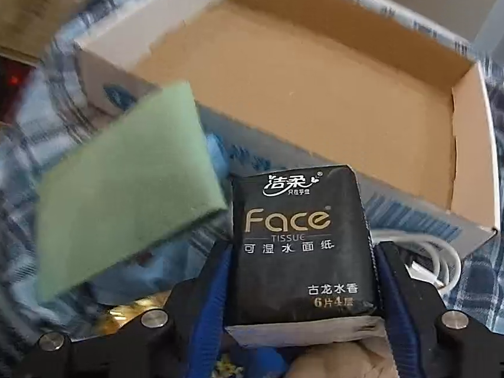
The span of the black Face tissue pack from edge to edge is 4.5 cm.
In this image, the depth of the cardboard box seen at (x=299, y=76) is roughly 26.0 cm.
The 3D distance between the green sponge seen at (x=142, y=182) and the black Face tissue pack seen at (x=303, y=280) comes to 6.5 cm.
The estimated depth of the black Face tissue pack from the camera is 10.4 cm.
